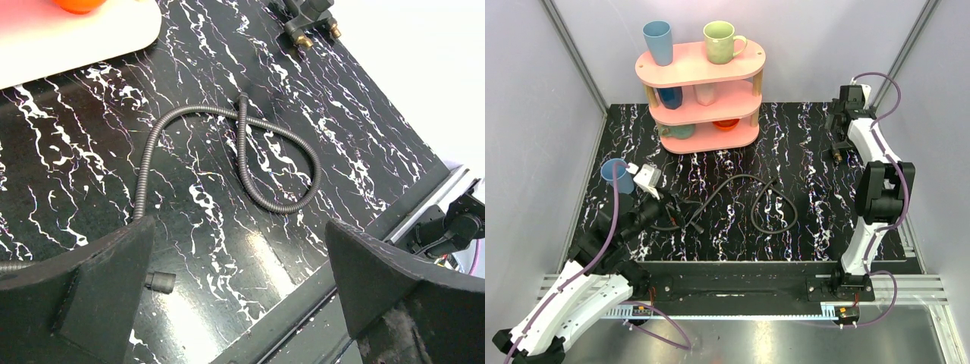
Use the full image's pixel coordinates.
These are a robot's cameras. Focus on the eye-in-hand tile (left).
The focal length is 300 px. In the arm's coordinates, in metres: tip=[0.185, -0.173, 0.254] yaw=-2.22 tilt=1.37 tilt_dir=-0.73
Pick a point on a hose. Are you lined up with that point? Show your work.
Hose: at (242, 152)
Where the gripper would land if lowered vertically: (168, 288)
Gap right in the image ≈ 0.091 m
Gap up in the image ≈ 0.217 m
Image right, in the arm's axes = (cos(yaw), sin(yaw)) = (cos(-2.22), sin(-2.22)) = (-0.605, -0.797)
Image up, in the arm's axes = (-sin(yaw), cos(yaw)) = (0.797, -0.605)
Move = gap right · image right + gap up · image up = 0.091 · (-0.605, -0.797) + 0.217 · (0.797, -0.605) = (0.118, -0.204) m
Goal = tip + move = (0.185, -0.173) + (0.118, -0.204) = (0.303, -0.377) m
Distance to move = √(0.118² + (-0.204)²) = 0.236 m
Lined up (within 0.02 m)? 0.236 ≥ 0.02, so no
